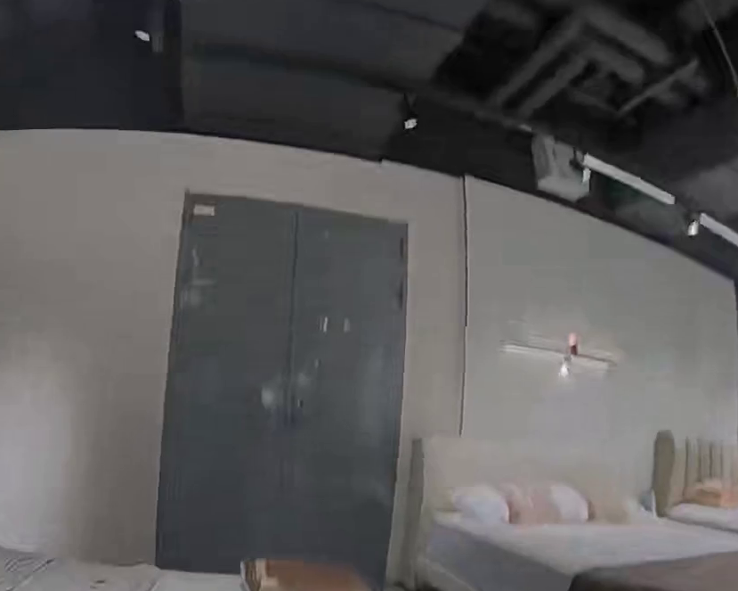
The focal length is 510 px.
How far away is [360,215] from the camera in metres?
3.387

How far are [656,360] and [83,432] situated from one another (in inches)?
175.87

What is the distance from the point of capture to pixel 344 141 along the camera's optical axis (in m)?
3.354

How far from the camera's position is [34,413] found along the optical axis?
2.357 metres

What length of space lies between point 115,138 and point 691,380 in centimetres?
506.3

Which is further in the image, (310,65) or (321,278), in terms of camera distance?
(321,278)

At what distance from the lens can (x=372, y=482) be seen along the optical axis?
2.994m

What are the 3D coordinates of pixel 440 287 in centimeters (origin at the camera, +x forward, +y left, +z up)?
(346.9, -48.2, 6.4)

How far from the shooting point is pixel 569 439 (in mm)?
3569

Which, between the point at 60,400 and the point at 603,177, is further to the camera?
the point at 603,177

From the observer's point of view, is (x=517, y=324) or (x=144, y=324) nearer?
(x=144, y=324)

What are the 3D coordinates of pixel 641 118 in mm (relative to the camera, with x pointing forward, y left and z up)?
(4066, -2430, 1663)

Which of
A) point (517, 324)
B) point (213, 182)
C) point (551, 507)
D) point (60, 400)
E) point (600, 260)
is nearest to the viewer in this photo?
point (60, 400)

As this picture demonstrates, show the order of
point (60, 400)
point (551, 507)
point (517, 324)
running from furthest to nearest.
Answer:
1. point (517, 324)
2. point (551, 507)
3. point (60, 400)

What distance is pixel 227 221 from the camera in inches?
120.96

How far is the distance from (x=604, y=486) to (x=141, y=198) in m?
3.540

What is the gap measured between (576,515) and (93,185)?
3563 mm

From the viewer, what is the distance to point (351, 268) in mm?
3274

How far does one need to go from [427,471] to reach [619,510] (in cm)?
133.4

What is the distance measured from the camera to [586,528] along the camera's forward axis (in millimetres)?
2547

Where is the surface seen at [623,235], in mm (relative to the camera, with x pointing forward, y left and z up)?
(4290, -2275, 634)

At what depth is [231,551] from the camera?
258.9cm

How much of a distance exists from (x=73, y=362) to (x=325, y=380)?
151.0 cm
